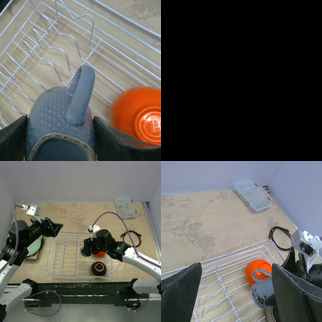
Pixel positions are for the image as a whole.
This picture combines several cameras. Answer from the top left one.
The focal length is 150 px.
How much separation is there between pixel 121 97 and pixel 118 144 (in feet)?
0.551

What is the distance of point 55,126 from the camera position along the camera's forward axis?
9.2cm

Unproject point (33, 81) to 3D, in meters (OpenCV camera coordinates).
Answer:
(-0.109, 0.002, 0.324)

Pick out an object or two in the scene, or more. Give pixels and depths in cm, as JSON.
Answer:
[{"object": "orange bowl", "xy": [150, 115], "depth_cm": 19.9}, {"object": "small grey cup", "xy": [61, 124], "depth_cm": 9.4}]

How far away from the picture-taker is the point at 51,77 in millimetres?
319

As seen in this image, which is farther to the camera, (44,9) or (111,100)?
(44,9)

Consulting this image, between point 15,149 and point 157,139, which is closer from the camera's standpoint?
point 15,149

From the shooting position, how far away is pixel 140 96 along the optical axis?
219 mm

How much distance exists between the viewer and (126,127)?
21.2 cm

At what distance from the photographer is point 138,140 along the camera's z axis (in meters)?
0.085

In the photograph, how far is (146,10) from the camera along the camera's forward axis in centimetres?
30.8

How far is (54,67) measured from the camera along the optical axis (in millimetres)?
319

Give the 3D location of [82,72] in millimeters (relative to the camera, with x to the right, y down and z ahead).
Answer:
(1, -6, 119)

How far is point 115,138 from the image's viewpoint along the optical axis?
0.284ft

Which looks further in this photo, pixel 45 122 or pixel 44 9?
pixel 44 9

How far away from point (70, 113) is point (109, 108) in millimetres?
203

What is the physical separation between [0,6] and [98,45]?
0.267 metres

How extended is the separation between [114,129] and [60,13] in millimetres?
288
